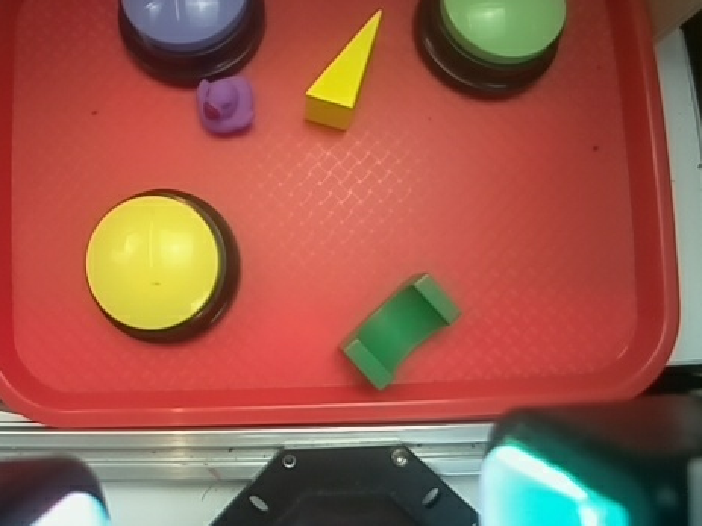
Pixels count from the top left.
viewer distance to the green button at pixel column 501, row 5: 29 cm
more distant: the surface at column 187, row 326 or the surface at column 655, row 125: the surface at column 655, row 125
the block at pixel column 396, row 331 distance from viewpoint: 28 cm
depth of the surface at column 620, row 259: 32 cm
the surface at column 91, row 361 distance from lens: 27 cm
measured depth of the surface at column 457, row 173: 31 cm
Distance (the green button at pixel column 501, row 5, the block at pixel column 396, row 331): 19 cm
